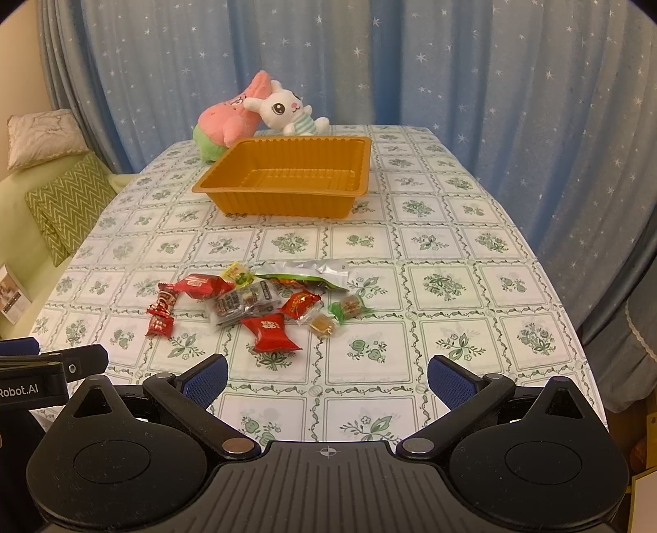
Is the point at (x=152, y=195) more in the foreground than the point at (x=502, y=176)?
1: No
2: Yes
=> 2
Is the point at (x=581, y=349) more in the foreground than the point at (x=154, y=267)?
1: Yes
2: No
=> 1
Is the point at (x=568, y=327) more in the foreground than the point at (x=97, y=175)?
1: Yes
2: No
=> 1
